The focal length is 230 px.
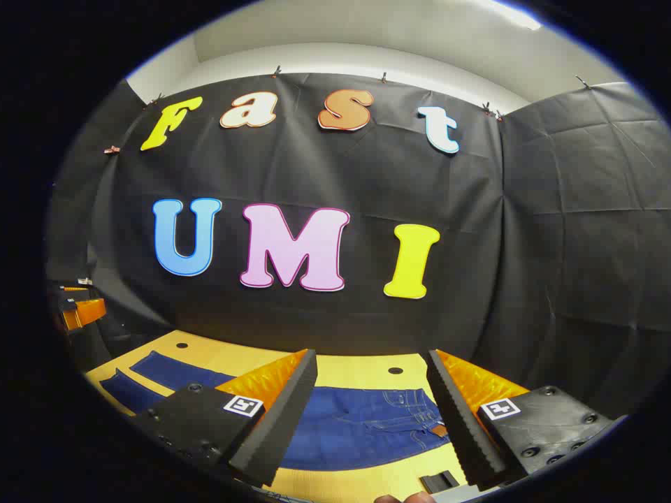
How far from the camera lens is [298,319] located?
783mm

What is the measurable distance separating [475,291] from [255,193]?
0.974m

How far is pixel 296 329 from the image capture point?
0.787 meters

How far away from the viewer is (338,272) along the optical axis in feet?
2.554

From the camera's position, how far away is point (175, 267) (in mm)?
686

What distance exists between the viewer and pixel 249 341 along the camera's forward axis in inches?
30.67

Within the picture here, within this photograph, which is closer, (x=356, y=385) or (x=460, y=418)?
(x=460, y=418)

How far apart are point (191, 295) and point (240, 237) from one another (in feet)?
1.086

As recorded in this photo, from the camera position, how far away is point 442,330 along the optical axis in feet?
2.735

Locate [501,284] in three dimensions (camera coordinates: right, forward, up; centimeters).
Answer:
(67.7, 72.8, -15.4)

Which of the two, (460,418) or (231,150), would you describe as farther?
(231,150)

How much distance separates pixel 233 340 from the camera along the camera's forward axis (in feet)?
2.525

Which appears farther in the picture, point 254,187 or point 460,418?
point 254,187

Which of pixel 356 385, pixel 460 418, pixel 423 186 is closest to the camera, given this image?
pixel 460 418

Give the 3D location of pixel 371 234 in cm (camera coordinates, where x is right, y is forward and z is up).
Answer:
(12.9, 79.7, 7.0)

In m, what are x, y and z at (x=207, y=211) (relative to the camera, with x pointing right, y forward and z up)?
(-0.467, 0.708, 0.164)

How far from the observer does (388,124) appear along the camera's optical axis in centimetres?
75.3

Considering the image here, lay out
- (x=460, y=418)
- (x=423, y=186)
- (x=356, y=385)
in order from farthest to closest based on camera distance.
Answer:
(x=423, y=186)
(x=356, y=385)
(x=460, y=418)

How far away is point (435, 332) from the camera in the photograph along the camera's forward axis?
838 mm

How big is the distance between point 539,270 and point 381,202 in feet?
2.173

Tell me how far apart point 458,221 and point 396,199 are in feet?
0.907

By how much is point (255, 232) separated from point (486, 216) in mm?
904

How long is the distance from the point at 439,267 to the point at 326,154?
66.3 centimetres
